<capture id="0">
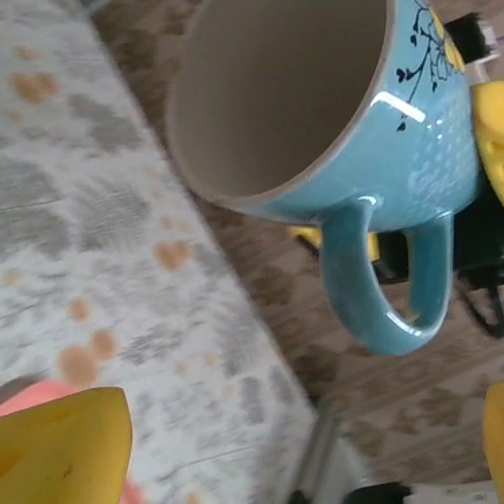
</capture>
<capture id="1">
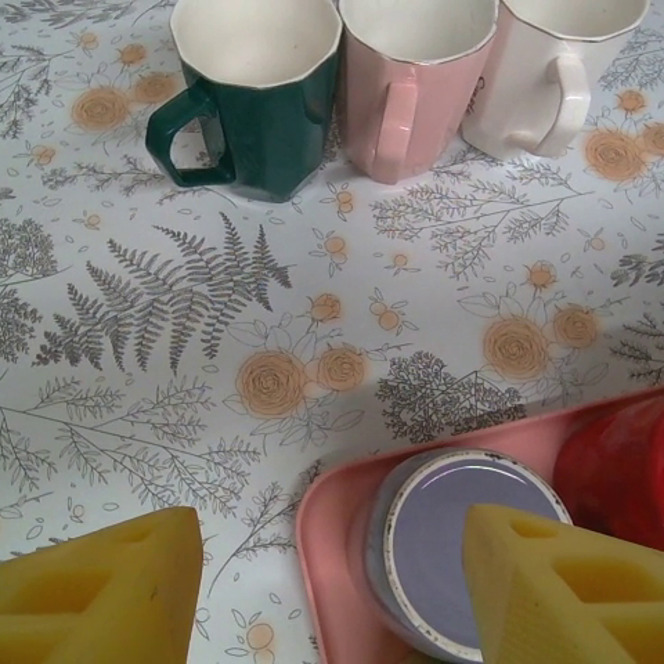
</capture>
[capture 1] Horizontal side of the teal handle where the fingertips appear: right
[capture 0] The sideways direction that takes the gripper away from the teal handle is left.
